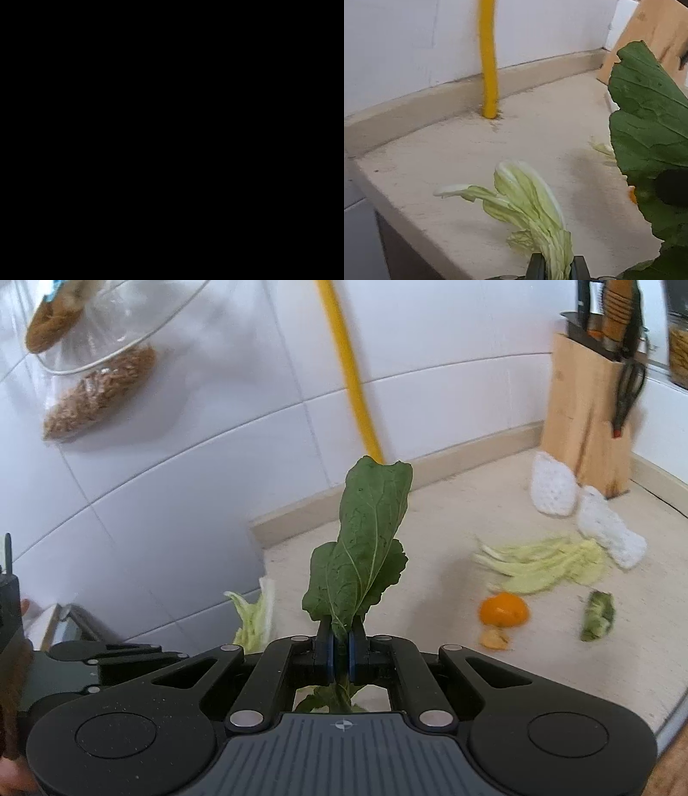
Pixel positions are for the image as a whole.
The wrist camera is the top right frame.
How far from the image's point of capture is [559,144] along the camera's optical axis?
1.319ft

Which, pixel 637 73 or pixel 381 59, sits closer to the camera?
pixel 637 73

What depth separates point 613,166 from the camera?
380 millimetres

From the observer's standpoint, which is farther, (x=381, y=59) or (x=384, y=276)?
(x=384, y=276)

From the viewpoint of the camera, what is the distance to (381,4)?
28.2cm

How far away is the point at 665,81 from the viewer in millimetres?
188

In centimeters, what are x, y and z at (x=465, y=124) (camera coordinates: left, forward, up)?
(6.3, 40.4, 2.0)

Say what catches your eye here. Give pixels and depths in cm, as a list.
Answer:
- table (414, 162): 32.9 cm
- pale cabbage leaf (528, 206): 16.5 cm
- dark green leaf (660, 135): 17.6 cm

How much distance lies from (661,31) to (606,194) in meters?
0.327

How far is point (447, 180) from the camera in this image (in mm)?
314

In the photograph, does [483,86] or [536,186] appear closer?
[536,186]

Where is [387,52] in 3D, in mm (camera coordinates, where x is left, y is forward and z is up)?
(135, 317, 93)

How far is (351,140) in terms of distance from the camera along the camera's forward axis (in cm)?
31.2

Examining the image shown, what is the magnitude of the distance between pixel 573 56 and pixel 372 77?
1.283ft

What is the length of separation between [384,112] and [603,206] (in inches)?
9.78

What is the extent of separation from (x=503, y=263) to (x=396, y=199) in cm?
11.5

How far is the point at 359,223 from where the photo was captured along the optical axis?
0.379 meters

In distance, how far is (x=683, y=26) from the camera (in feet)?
1.513
